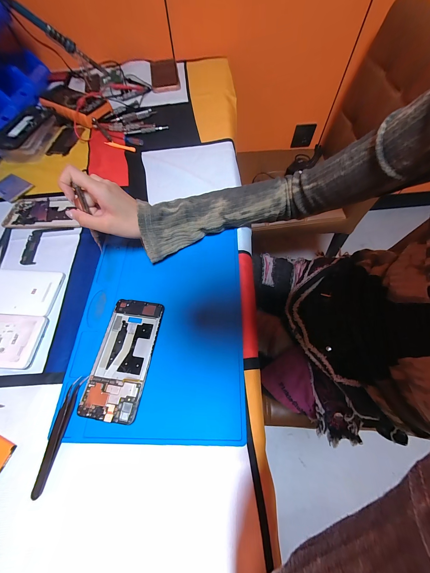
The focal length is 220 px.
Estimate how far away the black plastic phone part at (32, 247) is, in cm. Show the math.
Edges: (35, 230), (26, 265)
Actual size across the view: about 6.4 cm
Size in pixels = sqrt((35 - 26)^2 + (265 - 230)^2) = 36 px
Distance = focal length * actual size / size in pixels = 220 * 6.4 / 36 = 39.1 cm
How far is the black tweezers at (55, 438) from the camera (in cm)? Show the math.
Edges: (80, 377), (31, 500)
Actual size across the view: about 15.0 cm
Size in pixels = sqrt((80 - 31)^2 + (500 - 377)^2) = 132 px
Distance = focal length * actual size / size in pixels = 220 * 15.0 / 132 = 25.0 cm
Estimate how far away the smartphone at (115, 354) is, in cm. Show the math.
Edges: (136, 300), (104, 421)
Actual size across the view: about 16.5 cm
Size in pixels = sqrt((136 - 104)^2 + (421 - 300)^2) = 125 px
Distance = focal length * actual size / size in pixels = 220 * 16.5 / 125 = 29.0 cm
